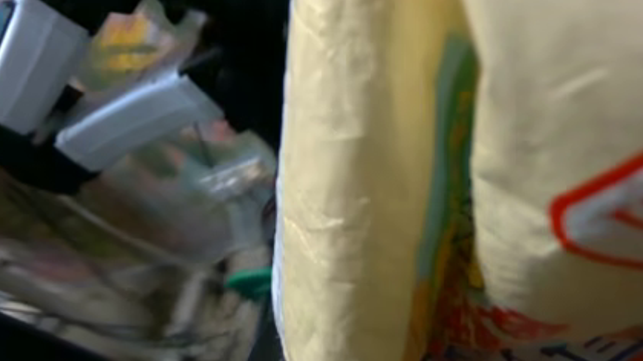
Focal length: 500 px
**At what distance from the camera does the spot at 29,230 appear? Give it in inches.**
62.2 in

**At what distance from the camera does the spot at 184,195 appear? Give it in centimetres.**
181.9 cm

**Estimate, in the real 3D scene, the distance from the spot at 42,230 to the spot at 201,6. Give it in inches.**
61.7 in

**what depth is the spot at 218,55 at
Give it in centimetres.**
35.2 cm

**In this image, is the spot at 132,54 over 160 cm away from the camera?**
No

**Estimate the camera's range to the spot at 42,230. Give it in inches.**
63.6 in

